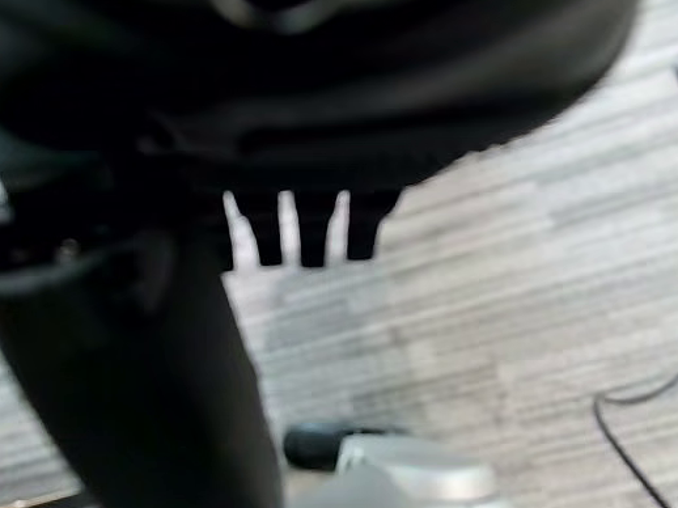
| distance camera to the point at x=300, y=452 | 55.9 cm |
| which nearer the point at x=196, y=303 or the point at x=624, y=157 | the point at x=196, y=303 |
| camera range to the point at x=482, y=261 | 60.9 cm |
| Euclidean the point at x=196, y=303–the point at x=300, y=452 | 57.6 cm |
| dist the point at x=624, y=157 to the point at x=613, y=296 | 21.7 cm |
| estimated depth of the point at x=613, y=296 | 57.3 cm |
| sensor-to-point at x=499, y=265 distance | 60.4 cm |
